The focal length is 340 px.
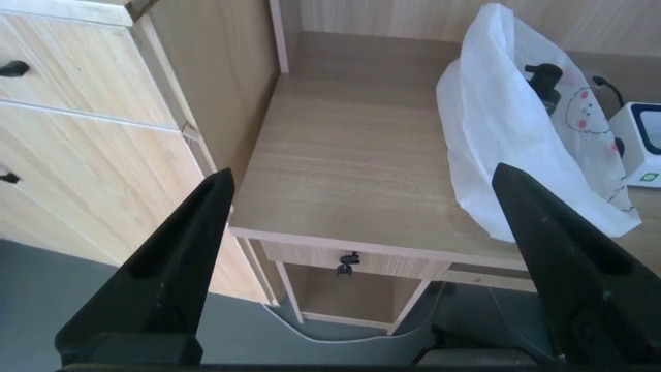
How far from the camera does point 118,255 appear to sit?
0.881 m

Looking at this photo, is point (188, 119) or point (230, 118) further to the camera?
point (230, 118)

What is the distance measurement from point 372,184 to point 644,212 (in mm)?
357

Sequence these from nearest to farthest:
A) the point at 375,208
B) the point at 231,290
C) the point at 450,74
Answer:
the point at 375,208 < the point at 450,74 < the point at 231,290

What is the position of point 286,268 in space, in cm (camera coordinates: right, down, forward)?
(-7.6, 14.0, 63.9)

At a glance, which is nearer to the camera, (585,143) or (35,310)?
(585,143)

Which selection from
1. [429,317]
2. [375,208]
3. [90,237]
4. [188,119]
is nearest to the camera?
[188,119]

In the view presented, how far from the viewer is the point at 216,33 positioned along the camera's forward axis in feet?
1.317

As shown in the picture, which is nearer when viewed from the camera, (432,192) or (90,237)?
(432,192)

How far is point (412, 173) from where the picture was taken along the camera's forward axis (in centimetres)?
48.1

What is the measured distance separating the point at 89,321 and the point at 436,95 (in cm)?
53.9

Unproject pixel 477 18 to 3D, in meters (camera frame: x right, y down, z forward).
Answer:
(0.197, -0.229, 0.449)

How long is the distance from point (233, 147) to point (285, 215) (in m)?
0.143

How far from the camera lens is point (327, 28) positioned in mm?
665

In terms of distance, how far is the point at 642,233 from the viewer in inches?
16.89

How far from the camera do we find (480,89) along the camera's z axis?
425mm

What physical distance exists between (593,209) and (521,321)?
776 millimetres

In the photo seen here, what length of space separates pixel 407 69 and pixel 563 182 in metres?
0.336

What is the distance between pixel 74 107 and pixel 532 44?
0.602 meters

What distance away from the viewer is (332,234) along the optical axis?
426mm

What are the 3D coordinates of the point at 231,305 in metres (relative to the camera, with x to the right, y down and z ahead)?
(-0.289, 0.341, 1.042)

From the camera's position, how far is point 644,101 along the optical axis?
0.565 m

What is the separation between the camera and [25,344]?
1007 millimetres
